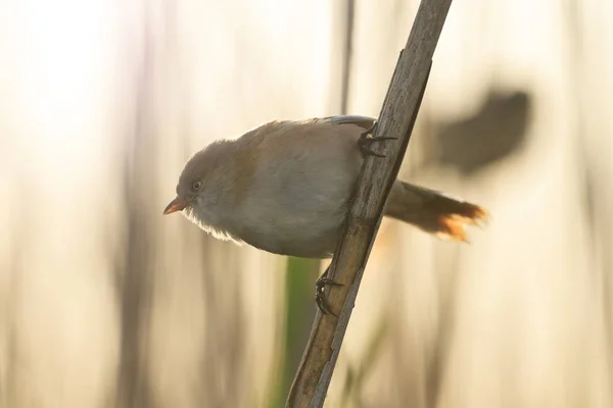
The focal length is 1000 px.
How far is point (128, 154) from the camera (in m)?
0.464
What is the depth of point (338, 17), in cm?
43.8
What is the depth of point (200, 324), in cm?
46.7
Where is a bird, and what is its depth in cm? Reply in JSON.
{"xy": [301, 189], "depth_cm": 38.0}
